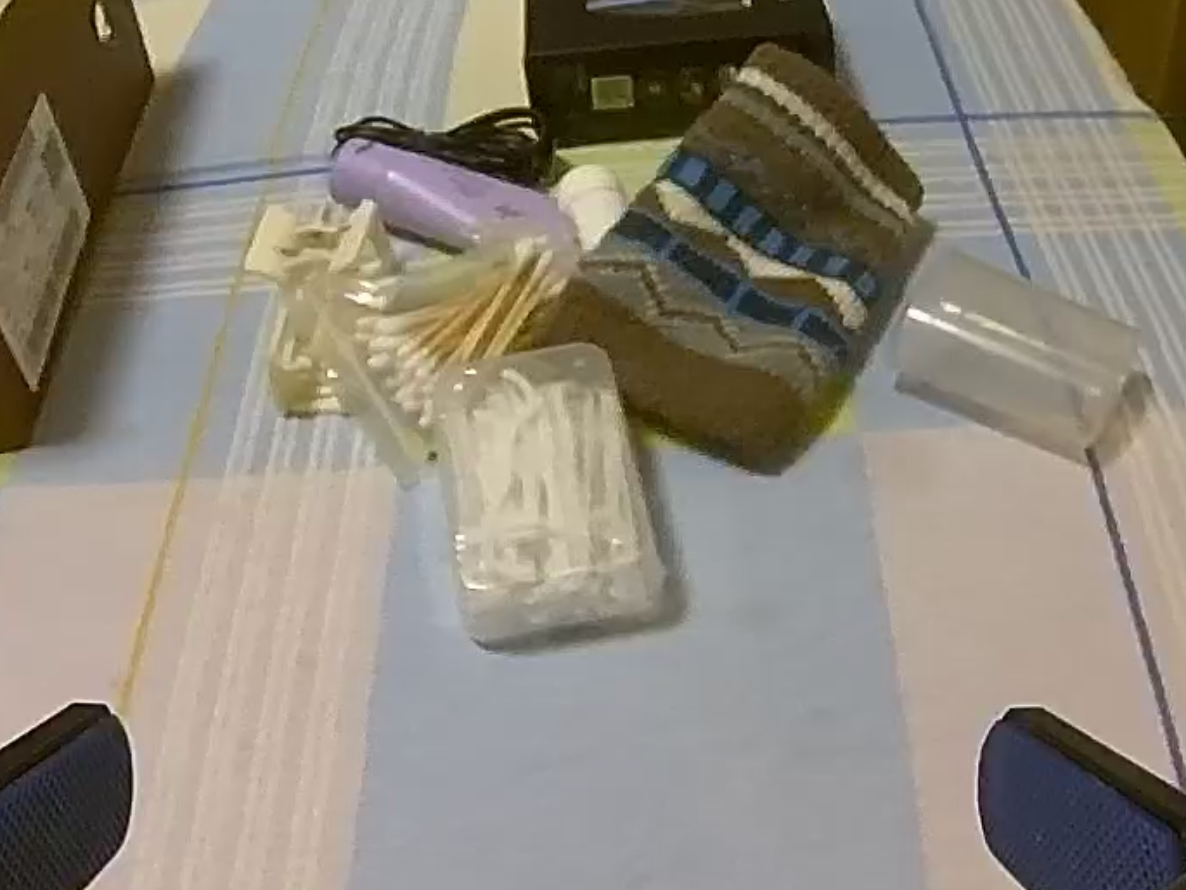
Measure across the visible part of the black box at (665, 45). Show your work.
Physical size: about 12.6 cm
Edges: (523, 60), (833, 29)
Size in the image = sqrt((833 - 523)^2 + (60 - 29)^2) = 312 px
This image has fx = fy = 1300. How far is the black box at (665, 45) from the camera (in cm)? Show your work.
Depth = focal length * physical size / size in the image = 1300 * 12.6 / 312 = 52.5 cm
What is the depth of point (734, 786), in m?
0.328
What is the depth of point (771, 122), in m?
0.438
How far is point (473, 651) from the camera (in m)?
0.367
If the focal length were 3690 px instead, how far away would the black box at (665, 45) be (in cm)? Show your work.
Depth = focal length * physical size / size in the image = 3690 * 12.6 / 312 = 149.0 cm
